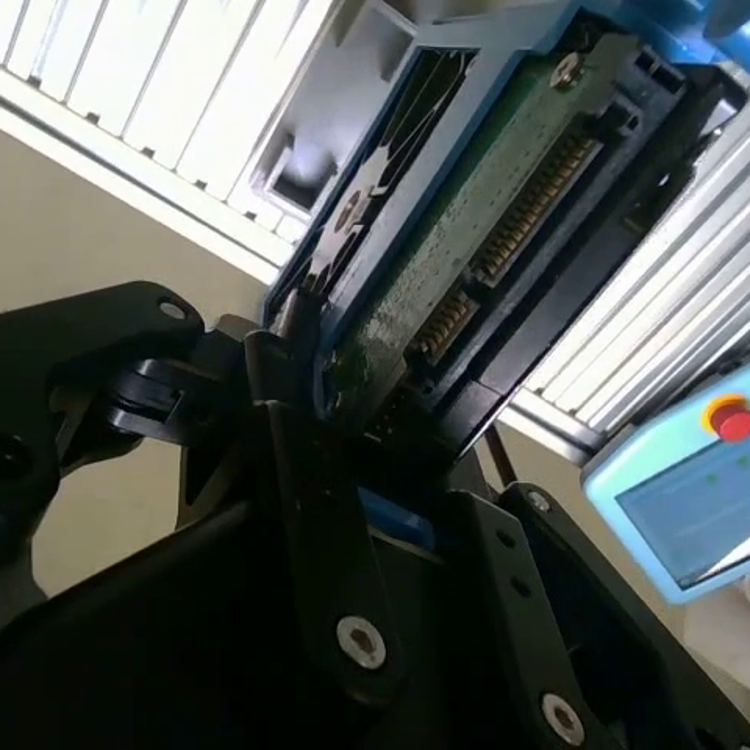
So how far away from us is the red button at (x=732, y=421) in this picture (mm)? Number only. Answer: 464
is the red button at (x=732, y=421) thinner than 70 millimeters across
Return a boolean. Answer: true
